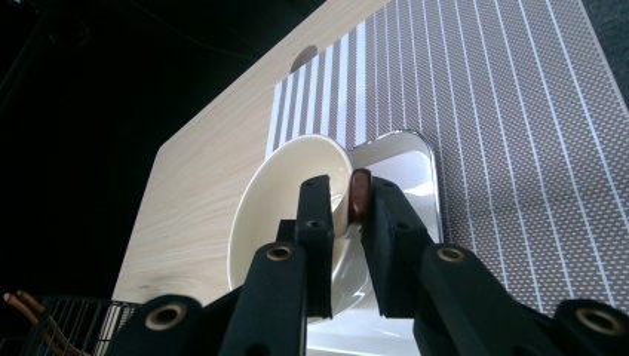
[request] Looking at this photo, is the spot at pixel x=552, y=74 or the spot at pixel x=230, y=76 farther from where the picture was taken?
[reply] spot at pixel x=230, y=76
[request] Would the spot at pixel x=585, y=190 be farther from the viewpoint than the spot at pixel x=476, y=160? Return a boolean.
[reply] false
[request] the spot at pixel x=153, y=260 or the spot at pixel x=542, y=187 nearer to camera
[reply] spot at pixel x=542, y=187
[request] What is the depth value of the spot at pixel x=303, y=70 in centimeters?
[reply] 39.3
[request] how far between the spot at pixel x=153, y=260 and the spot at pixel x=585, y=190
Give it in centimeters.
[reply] 58.1
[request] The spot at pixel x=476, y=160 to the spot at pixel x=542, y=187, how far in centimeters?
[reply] 3.9
